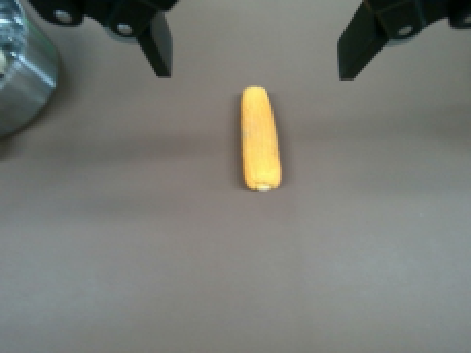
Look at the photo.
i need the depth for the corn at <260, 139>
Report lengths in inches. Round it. That's 15 inches.
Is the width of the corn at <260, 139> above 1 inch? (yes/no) yes
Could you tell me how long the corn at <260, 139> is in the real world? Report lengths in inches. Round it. Approximately 6 inches.
